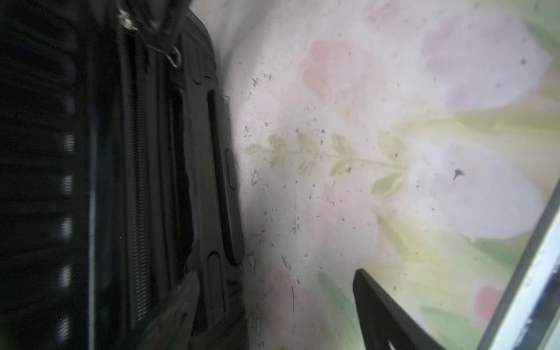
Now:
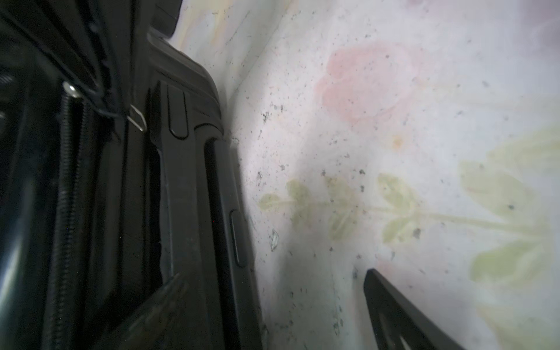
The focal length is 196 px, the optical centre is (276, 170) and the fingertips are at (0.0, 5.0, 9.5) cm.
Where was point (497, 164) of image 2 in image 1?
[395, 131]
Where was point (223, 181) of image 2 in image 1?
[221, 128]
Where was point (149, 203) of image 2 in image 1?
[173, 130]
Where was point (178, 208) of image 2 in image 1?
[199, 136]
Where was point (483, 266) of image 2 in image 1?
[378, 186]
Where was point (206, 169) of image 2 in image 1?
[208, 115]
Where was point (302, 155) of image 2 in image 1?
[283, 116]
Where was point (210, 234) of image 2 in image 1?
[212, 164]
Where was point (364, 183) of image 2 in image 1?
[323, 138]
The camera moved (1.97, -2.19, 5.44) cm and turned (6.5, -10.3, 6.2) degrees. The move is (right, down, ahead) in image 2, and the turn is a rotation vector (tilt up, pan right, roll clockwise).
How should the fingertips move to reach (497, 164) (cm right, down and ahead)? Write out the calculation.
Match in image 1: (395, 131)
Lens distortion: small
With the camera's turn undone = (395, 131) rotated by (-6.5, 10.3, -6.2) degrees = (442, 134)
Parallax in x = 442 - 497 = -55 px
Pixels from centre = 442 - 276 = 166 px
Depth = (focal length * move right - pixels from centre * move ahead) / parallax = (196 * 1.97 - 166 * 5.44) / (-55) = (386.12 - 903.04) / (-55) = -516.92 / (-55) = 9.4 cm
Right of the camera = (x - centre x) * depth / focal length = (497 - 276) * 9.4 / 196 = 10.6 cm
Down from the camera = (y - centre y) * depth / focal length = (164 - 170) * 9.4 / 196 = -0.3 cm
From the fingertips = (right, down, depth) - fingertips = (10.6, -0.3, 9.4) - (0.0, 5.0, 9.5) = (10.6, -5.3, -0.1) cm
Between the fingers? no
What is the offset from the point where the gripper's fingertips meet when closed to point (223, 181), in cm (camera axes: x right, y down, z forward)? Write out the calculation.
Match in image 1: (221, 128)
Lens distortion: small
With the camera's turn undone = (221, 128) rotated by (-6.5, 10.3, -6.2) degrees = (255, 156)
Parallax in x = 255 - 223 = 32 px
Pixels from centre = 255 - 276 = -21 px
Depth = (focal length * move right - pixels from centre * move ahead) / parallax = (196 * 1.97 - (-21) * 5.44) / 32 = (386.12 - (-114.24)) / 32 = 500.36 / 32 = 15.6 cm
Right of the camera = (x - centre x) * depth / focal length = (223 - 276) * 15.6 / 196 = -4.2 cm
Down from the camera = (y - centre y) * depth / focal length = (181 - 170) * 15.6 / 196 = 0.9 cm
From the fingertips = (right, down, depth) - fingertips = (-4.2, 0.9, 15.6) - (0.0, 5.0, 9.5) = (-4.2, -4.1, 6.1) cm
Between the fingers? no
